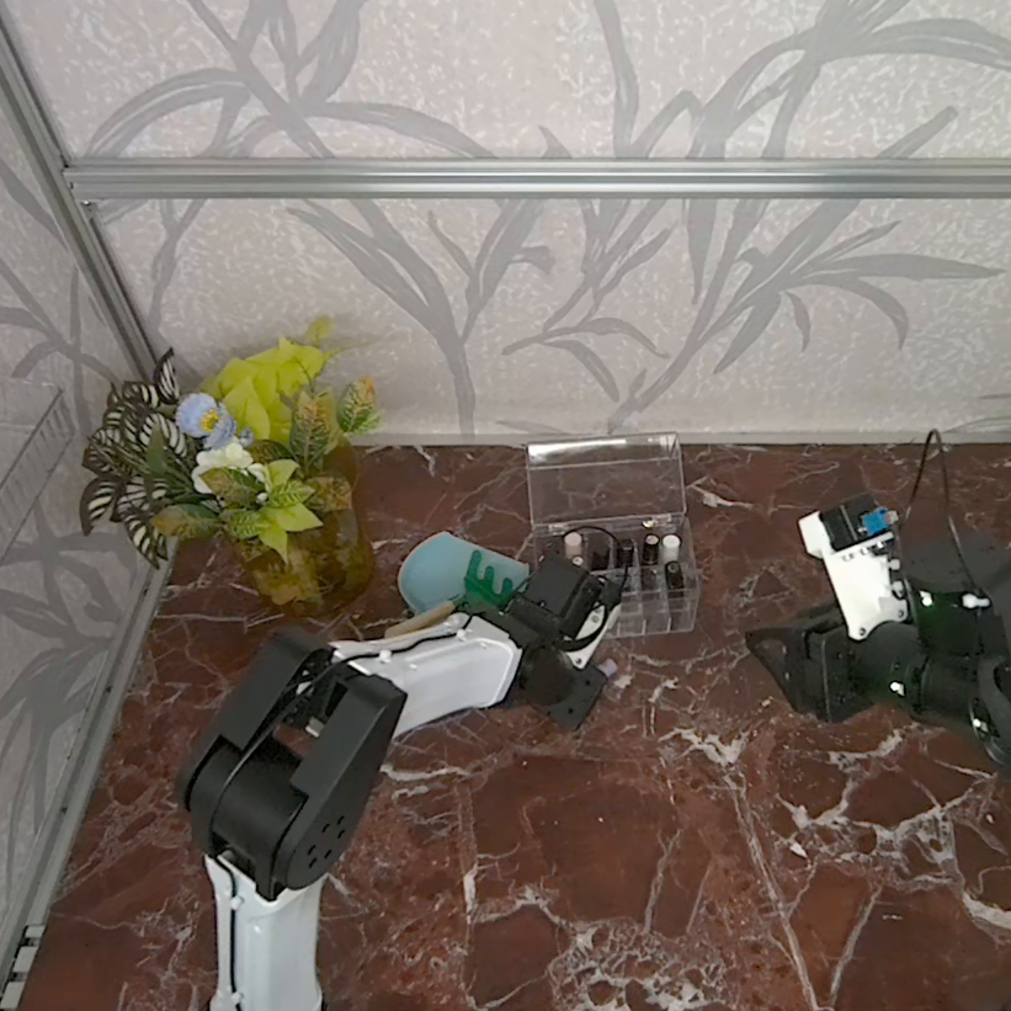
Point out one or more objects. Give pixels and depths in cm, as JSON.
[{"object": "artificial flowers in yellow vase", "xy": [256, 456], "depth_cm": 89.8}, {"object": "teal toy shovel", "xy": [436, 568], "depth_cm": 109.0}, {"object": "green toy rake", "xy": [480, 585], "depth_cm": 106.9}, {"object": "clear acrylic lipstick organizer", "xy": [628, 489], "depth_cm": 118.3}]
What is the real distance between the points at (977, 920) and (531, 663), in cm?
49.4
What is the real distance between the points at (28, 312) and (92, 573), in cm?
30.4
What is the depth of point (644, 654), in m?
1.022
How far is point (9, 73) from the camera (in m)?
0.856
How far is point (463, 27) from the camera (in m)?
0.874
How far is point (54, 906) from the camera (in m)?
0.851
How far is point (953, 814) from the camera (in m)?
0.907
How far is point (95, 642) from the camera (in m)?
1.068
